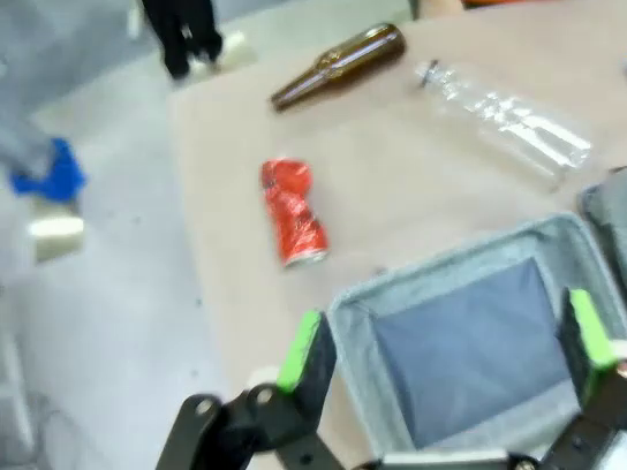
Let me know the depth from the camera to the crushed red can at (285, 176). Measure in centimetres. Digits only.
45.4

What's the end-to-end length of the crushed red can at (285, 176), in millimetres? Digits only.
118

